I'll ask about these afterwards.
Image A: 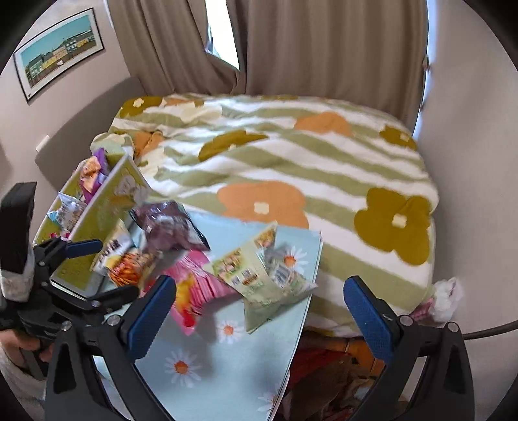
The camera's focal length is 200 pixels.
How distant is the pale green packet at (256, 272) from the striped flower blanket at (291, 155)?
56.7 cm.
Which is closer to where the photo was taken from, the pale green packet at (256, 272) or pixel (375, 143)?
The pale green packet at (256, 272).
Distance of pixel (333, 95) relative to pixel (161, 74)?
128.5 cm.
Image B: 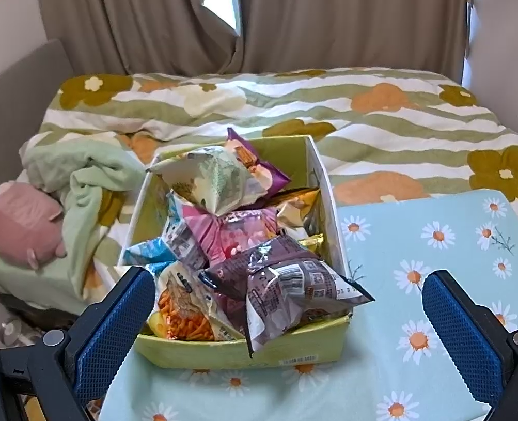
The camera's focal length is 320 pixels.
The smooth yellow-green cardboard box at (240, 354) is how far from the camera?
29.8 cm.
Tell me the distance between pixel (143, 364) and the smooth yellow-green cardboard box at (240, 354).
14.6 cm.
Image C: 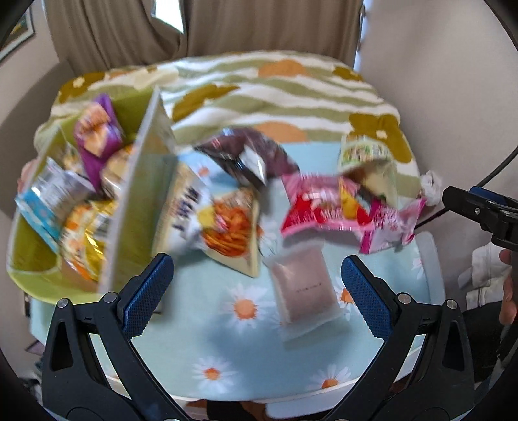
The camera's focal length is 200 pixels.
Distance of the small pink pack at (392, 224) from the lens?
21.9 cm.
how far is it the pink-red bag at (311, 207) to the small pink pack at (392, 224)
12.1 cm.
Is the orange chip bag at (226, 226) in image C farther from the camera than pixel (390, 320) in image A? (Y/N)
Y.
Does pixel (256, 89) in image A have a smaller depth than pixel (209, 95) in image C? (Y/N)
N.
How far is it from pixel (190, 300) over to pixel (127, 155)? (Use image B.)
60.0 cm.
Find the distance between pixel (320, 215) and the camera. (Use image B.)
42.6 cm.
